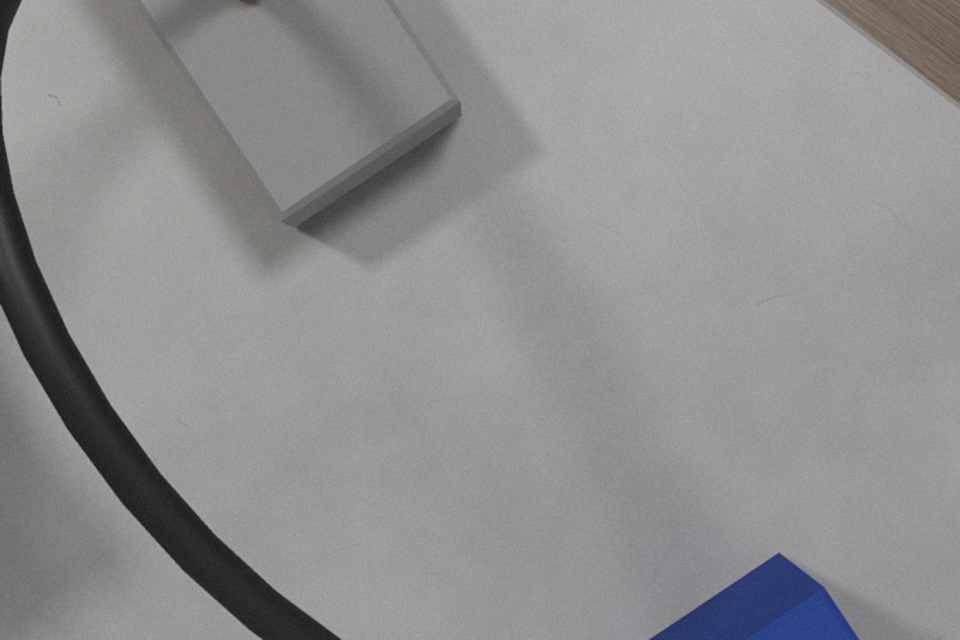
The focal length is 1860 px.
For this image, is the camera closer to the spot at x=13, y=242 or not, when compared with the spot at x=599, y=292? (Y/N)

Y

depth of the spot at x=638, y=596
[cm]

57

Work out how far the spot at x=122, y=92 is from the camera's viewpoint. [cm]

57

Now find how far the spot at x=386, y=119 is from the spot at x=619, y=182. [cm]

8

